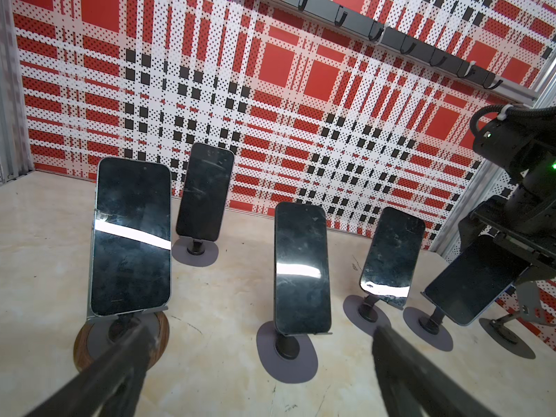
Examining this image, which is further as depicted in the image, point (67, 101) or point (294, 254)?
point (67, 101)

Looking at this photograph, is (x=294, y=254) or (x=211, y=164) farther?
(x=211, y=164)

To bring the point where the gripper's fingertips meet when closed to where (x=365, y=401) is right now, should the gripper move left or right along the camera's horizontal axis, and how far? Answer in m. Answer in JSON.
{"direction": "right", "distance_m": 0.112}

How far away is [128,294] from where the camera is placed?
21.9 cm

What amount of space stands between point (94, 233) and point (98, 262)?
2.6 centimetres

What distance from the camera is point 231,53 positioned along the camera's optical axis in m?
0.509

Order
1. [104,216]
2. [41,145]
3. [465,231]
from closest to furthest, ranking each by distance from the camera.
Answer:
[104,216]
[465,231]
[41,145]

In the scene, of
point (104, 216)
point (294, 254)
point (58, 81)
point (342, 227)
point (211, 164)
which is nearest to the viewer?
point (104, 216)

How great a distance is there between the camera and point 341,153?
2.194ft

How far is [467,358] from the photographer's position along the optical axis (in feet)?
1.369

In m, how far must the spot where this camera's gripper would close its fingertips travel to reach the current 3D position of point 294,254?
0.201

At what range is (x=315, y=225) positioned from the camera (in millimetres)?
313

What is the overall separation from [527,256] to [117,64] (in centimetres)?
77.7

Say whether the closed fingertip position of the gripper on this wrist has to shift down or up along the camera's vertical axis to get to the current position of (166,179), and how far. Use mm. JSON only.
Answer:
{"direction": "up", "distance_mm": 81}

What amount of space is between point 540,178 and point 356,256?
1.142 feet

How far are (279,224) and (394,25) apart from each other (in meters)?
0.536

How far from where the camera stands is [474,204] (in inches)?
29.95

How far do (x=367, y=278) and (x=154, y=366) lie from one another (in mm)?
317

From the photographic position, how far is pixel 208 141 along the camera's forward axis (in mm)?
586

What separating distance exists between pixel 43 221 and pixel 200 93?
38.3 cm

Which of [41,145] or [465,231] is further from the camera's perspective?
[41,145]

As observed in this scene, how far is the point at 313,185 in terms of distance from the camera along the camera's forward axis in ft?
2.301

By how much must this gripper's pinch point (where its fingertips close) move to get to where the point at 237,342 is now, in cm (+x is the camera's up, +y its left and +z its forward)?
(-11.2, 4.5, 20.9)

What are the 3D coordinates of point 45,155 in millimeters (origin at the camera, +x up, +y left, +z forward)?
(117, 552, 516)

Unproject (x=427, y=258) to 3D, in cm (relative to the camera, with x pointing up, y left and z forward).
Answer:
(-13.7, -43.8, 72.9)

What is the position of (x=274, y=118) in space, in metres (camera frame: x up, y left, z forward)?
(0.212, 0.010, 0.592)

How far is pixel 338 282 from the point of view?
19.21 inches
